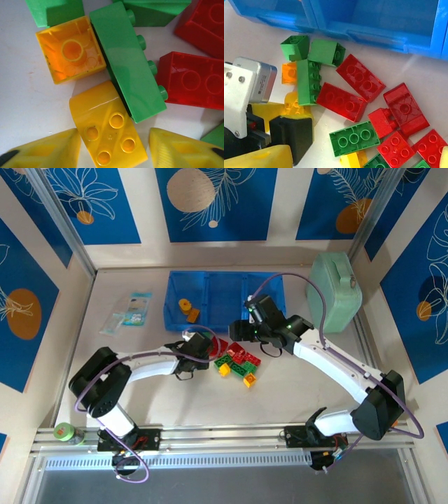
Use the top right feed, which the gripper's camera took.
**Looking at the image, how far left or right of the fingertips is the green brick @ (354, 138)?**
Left: 1.5 centimetres.

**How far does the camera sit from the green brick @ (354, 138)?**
27.5 centimetres.

